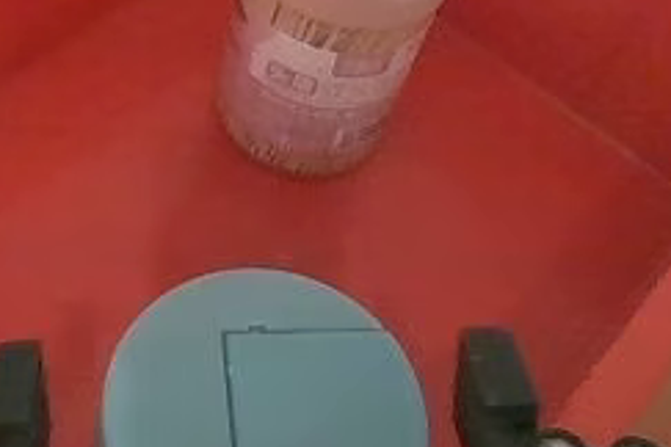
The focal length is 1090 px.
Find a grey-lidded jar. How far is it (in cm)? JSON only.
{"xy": [263, 431], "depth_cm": 15.8}
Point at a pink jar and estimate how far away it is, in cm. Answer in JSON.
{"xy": [335, 4], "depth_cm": 23.5}
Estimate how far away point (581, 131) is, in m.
0.311
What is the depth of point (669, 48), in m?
0.283
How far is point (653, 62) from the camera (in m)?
0.288
